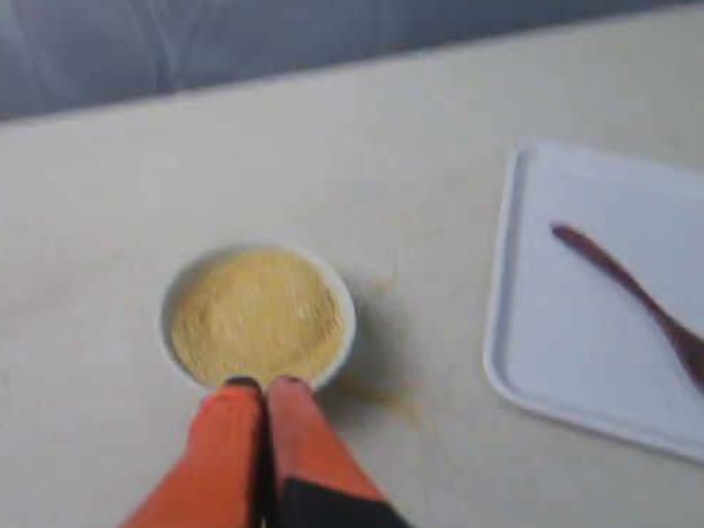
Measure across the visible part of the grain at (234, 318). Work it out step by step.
Physical span ≈ 10.7 cm
Opposite edges: (172, 322), (338, 312)
Apparent span = √((338 − 172)² + (322 − 312)²) = 166 px
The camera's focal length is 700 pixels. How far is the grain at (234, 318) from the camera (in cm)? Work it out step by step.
Distance = focal length × physical span ÷ apparent span = 700 × 10.7 ÷ 166 = 45.1 cm
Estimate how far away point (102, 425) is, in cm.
45.5
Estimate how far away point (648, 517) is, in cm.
41.2
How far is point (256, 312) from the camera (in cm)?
45.6
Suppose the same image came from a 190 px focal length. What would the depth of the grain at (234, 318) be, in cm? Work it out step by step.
Distance = focal length × physical span ÷ apparent span = 190 × 10.7 ÷ 166 = 12.2 cm
